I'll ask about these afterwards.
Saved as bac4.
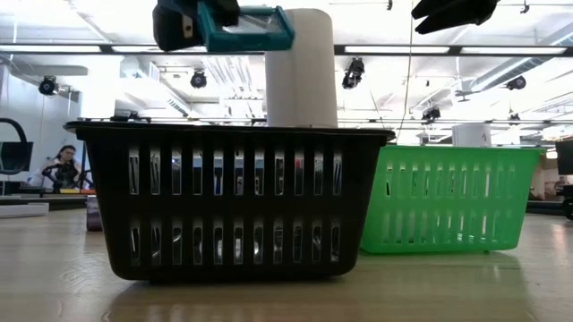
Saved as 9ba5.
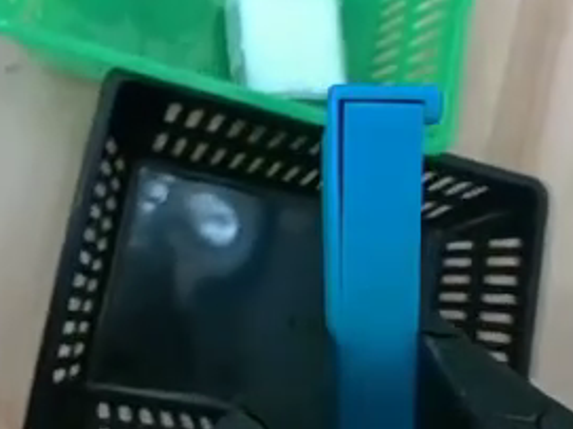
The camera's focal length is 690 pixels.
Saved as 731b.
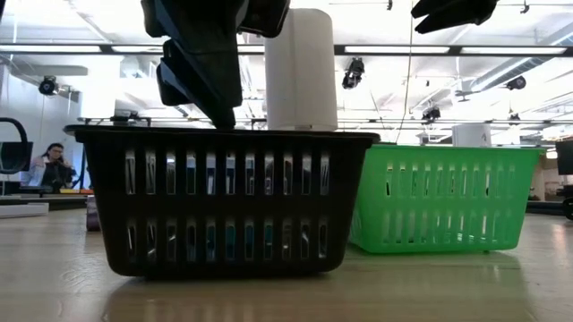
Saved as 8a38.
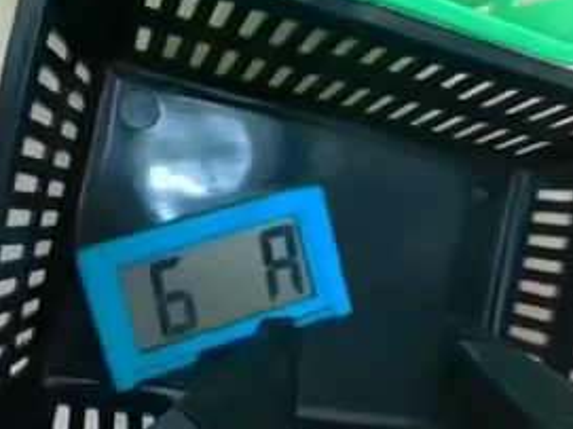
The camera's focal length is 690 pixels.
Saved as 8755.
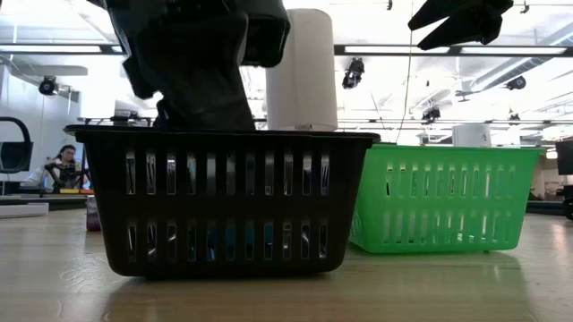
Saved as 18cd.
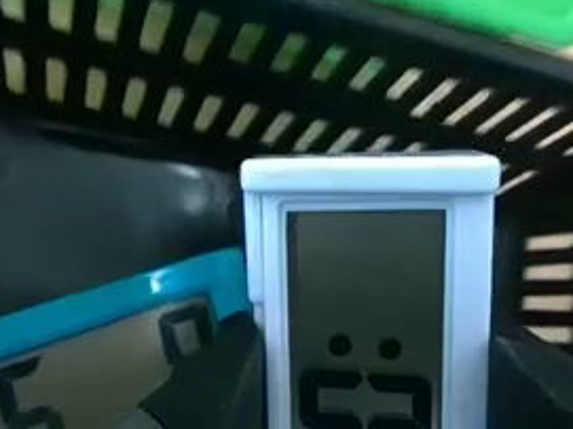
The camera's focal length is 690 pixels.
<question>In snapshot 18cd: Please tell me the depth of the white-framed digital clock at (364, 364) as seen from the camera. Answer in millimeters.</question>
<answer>97 millimeters</answer>
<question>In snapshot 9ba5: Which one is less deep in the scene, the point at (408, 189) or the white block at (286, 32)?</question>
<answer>the point at (408, 189)</answer>
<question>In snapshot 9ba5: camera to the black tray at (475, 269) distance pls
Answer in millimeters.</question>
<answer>256 millimeters</answer>
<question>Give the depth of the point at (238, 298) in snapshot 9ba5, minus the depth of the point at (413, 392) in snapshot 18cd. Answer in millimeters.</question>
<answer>157 millimeters</answer>
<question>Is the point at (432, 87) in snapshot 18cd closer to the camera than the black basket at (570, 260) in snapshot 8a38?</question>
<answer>yes</answer>
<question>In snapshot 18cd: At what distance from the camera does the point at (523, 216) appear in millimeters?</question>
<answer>158 millimeters</answer>
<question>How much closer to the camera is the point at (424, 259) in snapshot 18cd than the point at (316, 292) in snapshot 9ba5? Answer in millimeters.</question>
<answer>168 millimeters</answer>
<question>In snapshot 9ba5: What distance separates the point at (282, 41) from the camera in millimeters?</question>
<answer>240 millimeters</answer>
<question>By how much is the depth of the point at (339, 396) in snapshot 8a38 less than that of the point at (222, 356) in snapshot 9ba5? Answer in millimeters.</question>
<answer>57 millimeters</answer>
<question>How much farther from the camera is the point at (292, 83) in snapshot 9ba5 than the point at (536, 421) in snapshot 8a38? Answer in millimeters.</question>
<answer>170 millimeters</answer>
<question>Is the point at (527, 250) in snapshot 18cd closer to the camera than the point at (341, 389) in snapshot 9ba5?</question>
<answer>no</answer>
